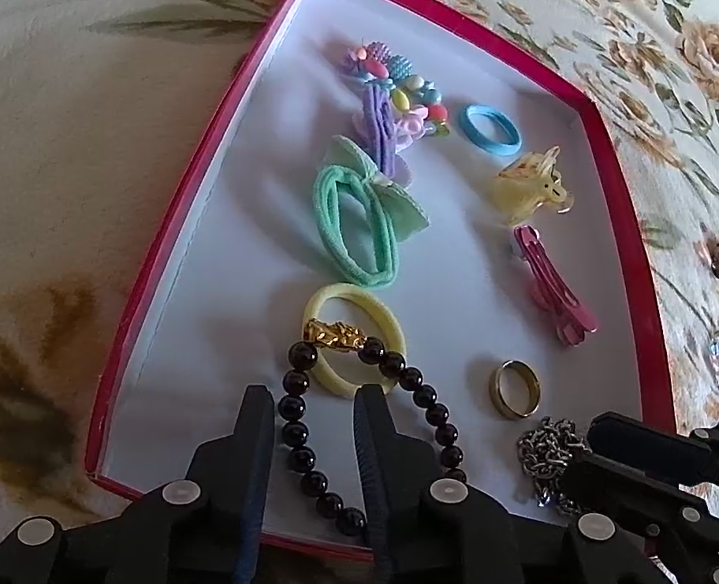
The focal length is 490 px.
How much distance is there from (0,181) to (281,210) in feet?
0.34

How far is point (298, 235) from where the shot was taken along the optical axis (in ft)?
0.56

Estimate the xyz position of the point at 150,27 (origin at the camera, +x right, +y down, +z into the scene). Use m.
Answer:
(-0.096, -0.125, 0.189)

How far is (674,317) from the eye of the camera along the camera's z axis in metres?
0.26

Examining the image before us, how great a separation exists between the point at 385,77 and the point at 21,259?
0.597 feet

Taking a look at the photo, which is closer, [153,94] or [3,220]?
[3,220]

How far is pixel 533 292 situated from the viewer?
0.21 meters

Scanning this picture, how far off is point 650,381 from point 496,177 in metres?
0.12

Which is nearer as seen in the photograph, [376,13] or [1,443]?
[1,443]

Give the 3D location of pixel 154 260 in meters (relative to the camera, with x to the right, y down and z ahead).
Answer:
(-0.050, -0.008, 0.113)

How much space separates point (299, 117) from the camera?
197 millimetres

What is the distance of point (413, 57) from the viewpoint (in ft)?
0.86

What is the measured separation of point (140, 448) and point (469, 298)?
0.14 m

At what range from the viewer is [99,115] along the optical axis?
15.8 centimetres

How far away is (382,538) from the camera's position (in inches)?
2.94

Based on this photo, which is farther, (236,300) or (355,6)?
(355,6)

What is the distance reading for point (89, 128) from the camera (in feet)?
0.51
